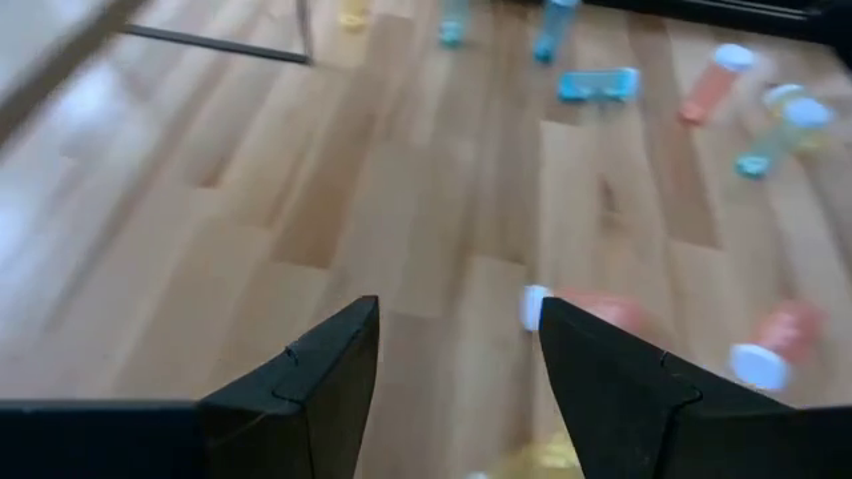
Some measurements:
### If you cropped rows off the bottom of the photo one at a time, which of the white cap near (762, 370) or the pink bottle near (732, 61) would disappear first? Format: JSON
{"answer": "the white cap"}

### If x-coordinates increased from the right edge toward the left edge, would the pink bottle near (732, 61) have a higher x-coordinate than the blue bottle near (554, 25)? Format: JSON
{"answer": "no"}

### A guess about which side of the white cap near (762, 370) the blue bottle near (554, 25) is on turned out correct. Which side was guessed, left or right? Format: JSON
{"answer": "left"}

